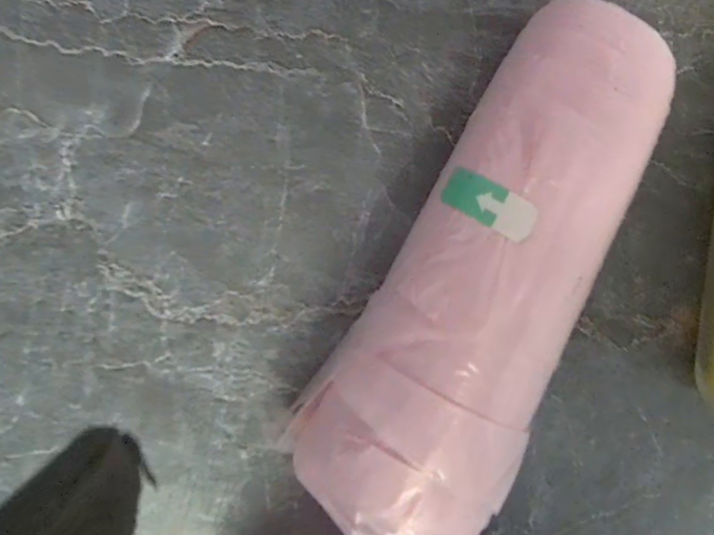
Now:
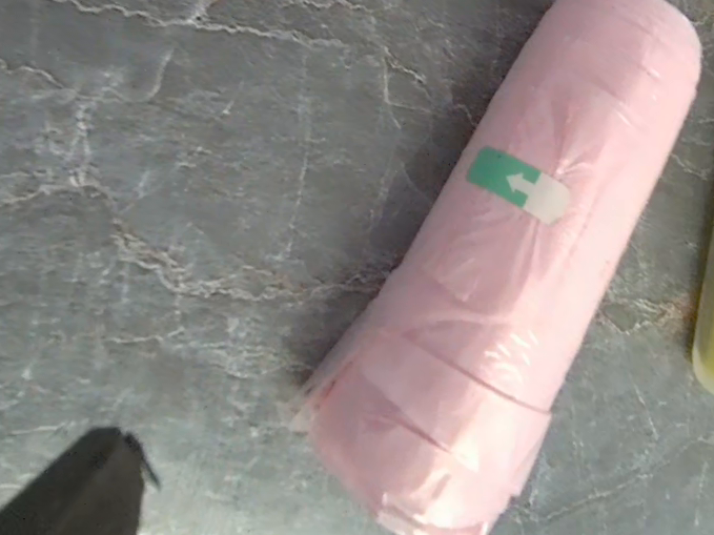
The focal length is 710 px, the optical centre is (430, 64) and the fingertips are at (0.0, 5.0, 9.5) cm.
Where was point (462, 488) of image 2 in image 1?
[434, 506]
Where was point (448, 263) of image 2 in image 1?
[420, 283]
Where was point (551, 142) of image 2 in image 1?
[519, 161]
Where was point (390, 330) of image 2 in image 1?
[366, 351]
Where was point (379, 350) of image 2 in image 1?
[355, 371]
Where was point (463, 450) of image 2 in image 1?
[435, 468]
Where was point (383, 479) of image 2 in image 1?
[356, 499]
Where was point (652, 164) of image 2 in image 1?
[625, 179]
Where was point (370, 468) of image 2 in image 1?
[344, 488]
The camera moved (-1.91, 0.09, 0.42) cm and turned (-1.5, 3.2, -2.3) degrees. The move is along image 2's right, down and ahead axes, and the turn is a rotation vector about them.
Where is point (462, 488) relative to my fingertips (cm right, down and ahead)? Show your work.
In image 1: (434, 506)
Lens distortion: small
Corrected for the turn = (434, 506) rotated by (1.5, -3.2, 2.3) degrees = (377, 480)
Shift in x = 377 - 462 = -85 px
Pixels from centre = 377 - 430 = -53 px
Depth = (focal length * move right - pixels from centre * move ahead) / shift = (710 * (-1.91) - (-53) * 0.42) / (-85) = (-1356.1 - (-22.26)) / (-85) = -1333.84 / (-85) = 15.7 cm
Right of the camera: about 0.7 cm
Down from the camera: about 8.7 cm
From the fingertips = (right, down, depth) - fingertips = (0.7, 8.7, 15.7) - (0.0, 5.0, 9.5) = (0.7, 3.7, 6.2) cm
Between the fingers? no
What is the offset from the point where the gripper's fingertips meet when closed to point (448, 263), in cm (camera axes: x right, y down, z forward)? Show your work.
In image 1: (420, 283)
Lens distortion: small
Corrected for the turn = (420, 283) rotated by (1.5, -3.2, 2.3) degrees = (372, 262)
Shift in x = 372 - 448 = -76 px
Pixels from centre = 372 - 430 = -58 px
Depth = (focal length * move right - pixels from centre * move ahead) / shift = (710 * (-1.91) - (-58) * 0.42) / (-76) = (-1356.1 - (-24.36)) / (-76) = -1331.74 / (-76) = 17.5 cm
Right of the camera: about 0.5 cm
Down from the camera: about 4.6 cm
From the fingertips = (right, down, depth) - fingertips = (0.5, 4.6, 17.5) - (0.0, 5.0, 9.5) = (0.5, -0.4, 8.0) cm
Between the fingers? no
